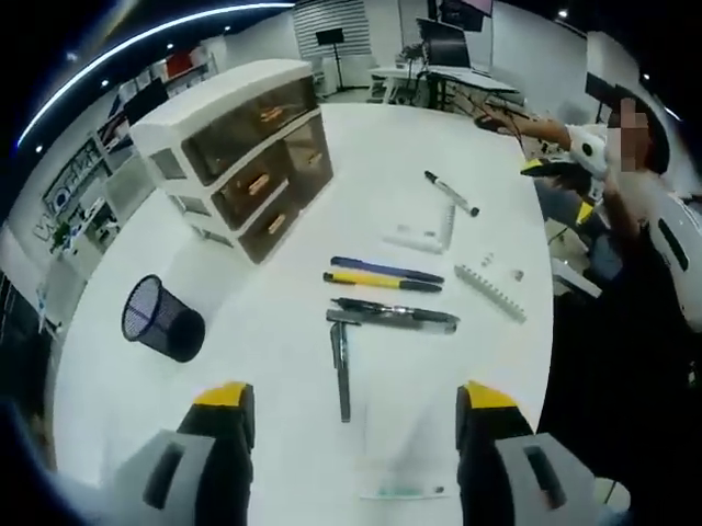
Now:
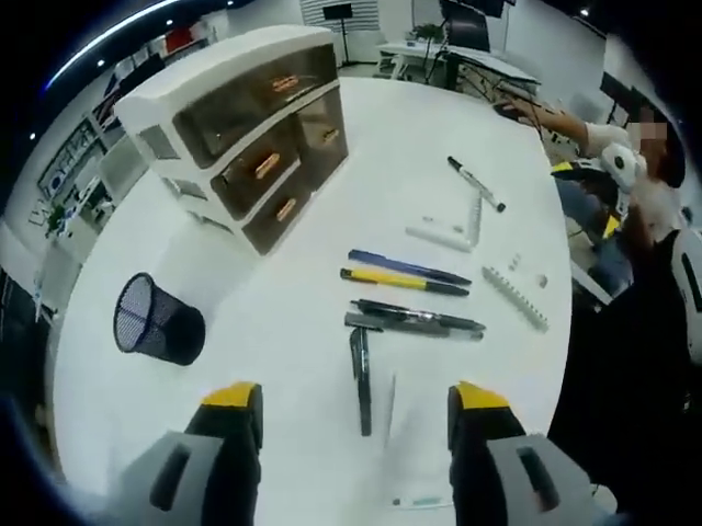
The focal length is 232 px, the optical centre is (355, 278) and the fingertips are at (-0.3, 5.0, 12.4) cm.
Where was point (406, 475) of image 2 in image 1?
[385, 462]
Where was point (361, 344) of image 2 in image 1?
[340, 336]
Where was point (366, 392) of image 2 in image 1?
[345, 380]
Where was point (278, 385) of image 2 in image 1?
[268, 378]
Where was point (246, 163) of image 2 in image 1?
[240, 182]
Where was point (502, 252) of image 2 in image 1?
[475, 251]
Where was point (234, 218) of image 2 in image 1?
[231, 229]
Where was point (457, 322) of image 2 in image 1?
[432, 315]
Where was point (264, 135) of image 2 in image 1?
[256, 158]
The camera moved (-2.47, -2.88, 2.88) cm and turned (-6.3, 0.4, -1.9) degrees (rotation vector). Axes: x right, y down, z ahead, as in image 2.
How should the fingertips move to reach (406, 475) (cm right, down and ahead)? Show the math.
Match in image 1: (385, 462)
Lens distortion: too large to triangulate
Estimated depth ≈ 15.4 cm
Right of the camera ≈ 4.7 cm
Down from the camera ≈ 18.3 cm
From the fingertips = (right, down, depth) − fingertips = (4.7, 18.3, 15.4) − (-0.3, 5.0, 12.4) = (5.0, 13.3, 3.0) cm
Between the fingers? no
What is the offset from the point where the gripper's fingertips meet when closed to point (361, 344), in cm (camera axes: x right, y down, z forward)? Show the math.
Match in image 1: (340, 336)
Lens distortion: small
Without the rotation = (340, 336) rotated by (6.3, -0.4, 1.9) degrees = (337, 309)
Disparity in y = 309 − 344 = -35 px
Pixels from centre = 309 − 278 = 31 px
Depth = (focal length × move down − pixels from centre × move ahead) ÷ disparity = (232 × (-2.88) − 31 × 2.88) ÷ (-35) = (-668.16 − 89.28) ÷ (-35) = -757.44 ÷ (-35) = 21.6 cm
Right of the camera ≈ 0.5 cm
Down from the camera ≈ 6.3 cm
From the fingertips = (right, down, depth) − fingertips = (0.5, 6.3, 21.6) − (-0.3, 5.0, 12.4) = (0.8, 1.3, 9.2) cm
Between the fingers? no
